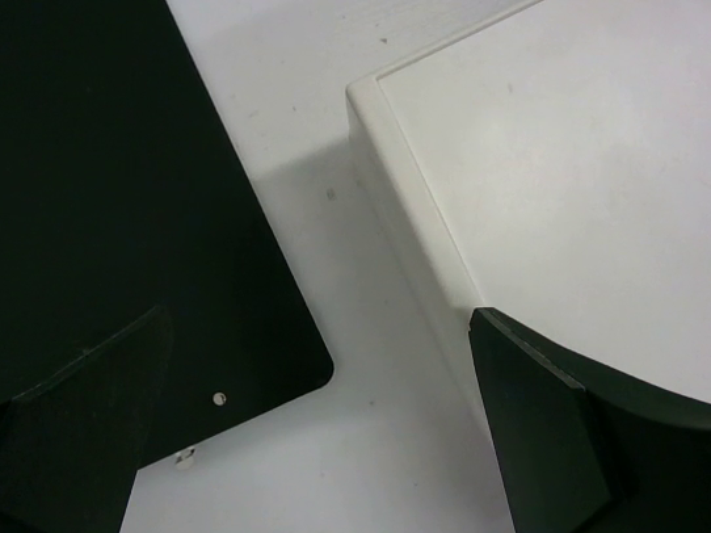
In camera coordinates, the point at (x=356, y=298) has a depth of 31.3 centimetres.
Along the camera's viewing axis, the point at (x=478, y=427) is 31.8 centimetres out.
The point at (x=463, y=521) appears at a camera distance of 32.2 centimetres.
Of the point at (x=694, y=74) and the point at (x=40, y=75), the one sitting further away is the point at (x=40, y=75).
Checking the point at (x=639, y=5) against the point at (x=112, y=318), the farther from the camera turns out to be the point at (x=112, y=318).
The straight-line distance between the point at (x=463, y=521) and the point at (x=40, y=75) is 37.9 centimetres.
The distance of the point at (x=356, y=298) from the point at (x=639, y=5) is about 20.6 centimetres.
